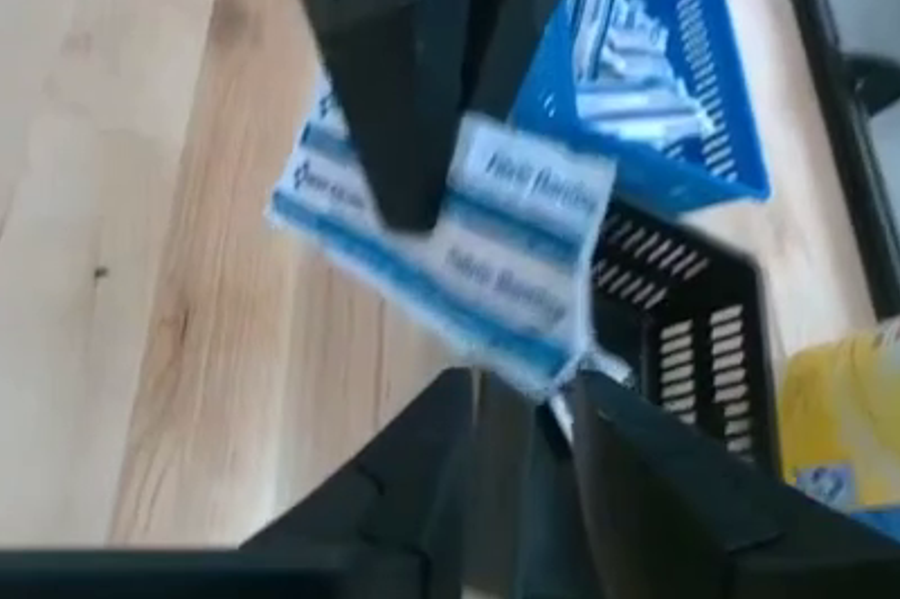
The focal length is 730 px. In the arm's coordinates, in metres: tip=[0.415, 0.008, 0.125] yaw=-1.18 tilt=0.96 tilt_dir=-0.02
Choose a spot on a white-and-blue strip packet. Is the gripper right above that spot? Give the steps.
White-and-blue strip packet: pixel (487, 278)
Spot straight below the gripper: (257, 525)
Error right in the picture ≈ -0.010 m (as if seen from straight overhead; perspective puts the point's pixel right of the landing spot)
Error up in the picture ≈ 0.014 m
Picture right, in the arm's axes = (cos(yaw), sin(yaw)) = (cos(-1.18), sin(-1.18)) = (0.381, -0.925)
Picture up, in the arm's axes = (-sin(yaw), cos(yaw)) = (0.925, 0.381)
Move = error right × picture right + error up × picture up = -0.010 × (0.381, -0.925) + 0.014 × (0.925, 0.381) = (0.009, 0.015) m
Goal = tip + move = (0.415, 0.008) + (0.009, 0.015) = (0.424, 0.023) m
Length of the move = √(0.009² + 0.015²) = 0.017 m
Lined up (within 0.02 m)? 0.017 < 0.02, so yes
